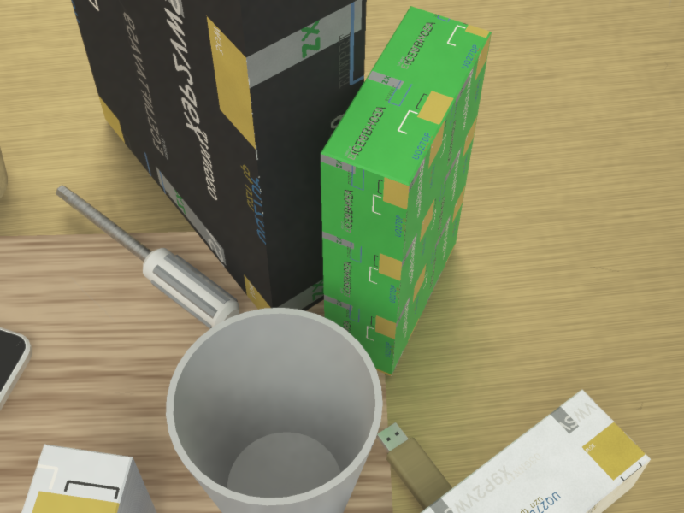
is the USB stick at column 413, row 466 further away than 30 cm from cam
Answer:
Yes
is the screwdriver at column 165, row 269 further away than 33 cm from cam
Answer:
Yes
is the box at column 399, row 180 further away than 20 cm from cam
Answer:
Yes
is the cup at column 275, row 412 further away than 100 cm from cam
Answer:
No
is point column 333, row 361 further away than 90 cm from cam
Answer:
No
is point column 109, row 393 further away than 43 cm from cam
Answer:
Yes
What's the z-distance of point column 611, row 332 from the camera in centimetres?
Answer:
56.5 cm
